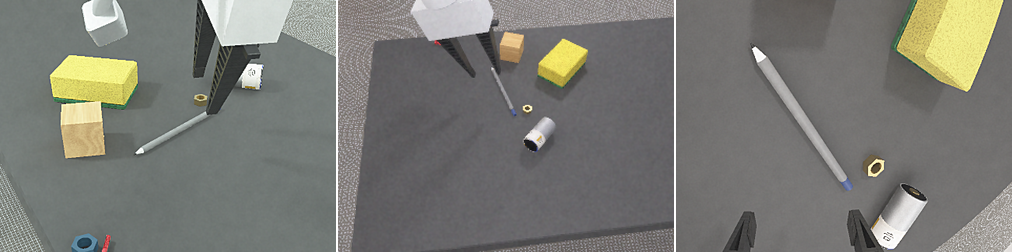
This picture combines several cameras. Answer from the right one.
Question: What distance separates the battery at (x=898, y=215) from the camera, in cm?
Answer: Around 23.6 centimeters

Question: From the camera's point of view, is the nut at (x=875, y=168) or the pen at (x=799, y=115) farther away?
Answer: The nut

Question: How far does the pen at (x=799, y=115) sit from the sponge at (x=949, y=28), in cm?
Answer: Around 11.5 centimeters

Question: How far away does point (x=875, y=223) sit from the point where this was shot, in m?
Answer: Around 0.253 meters

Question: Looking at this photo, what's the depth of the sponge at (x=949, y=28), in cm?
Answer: Around 15.7 centimeters

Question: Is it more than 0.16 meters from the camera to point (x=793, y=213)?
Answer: Yes

